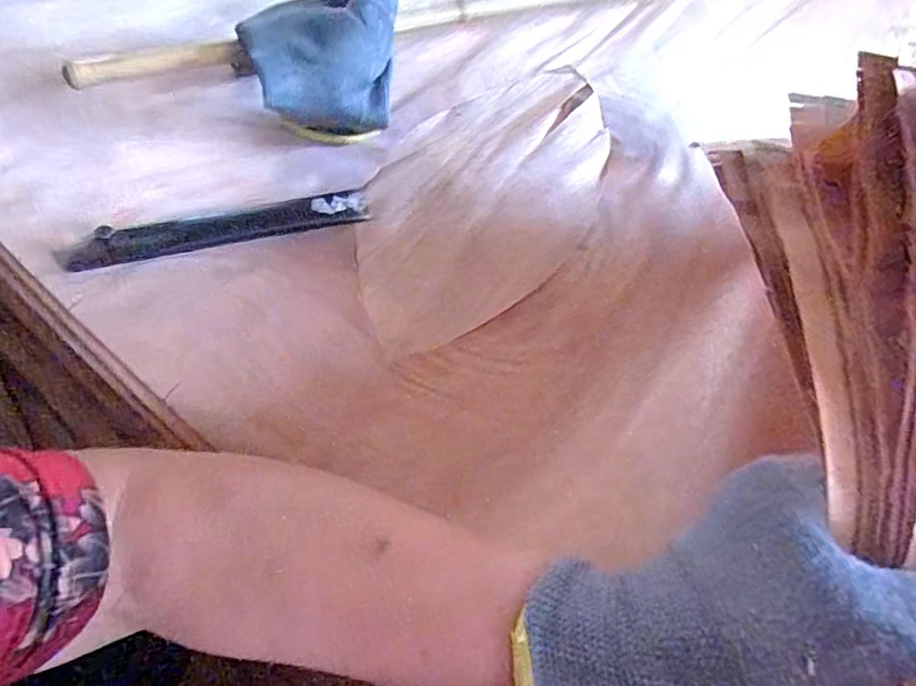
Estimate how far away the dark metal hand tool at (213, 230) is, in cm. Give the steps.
Opposite edges: (57, 254), (365, 203)
Physical size parallel to the image plane ≈ 17.3 cm
Apparent size = √((365 - 57)² + (254 - 203)²) = 312 px
Focal length ≈ 600 px
Depth = focal length × physical size / apparent size = 600 × 17.3 / 312 = 33.3 cm
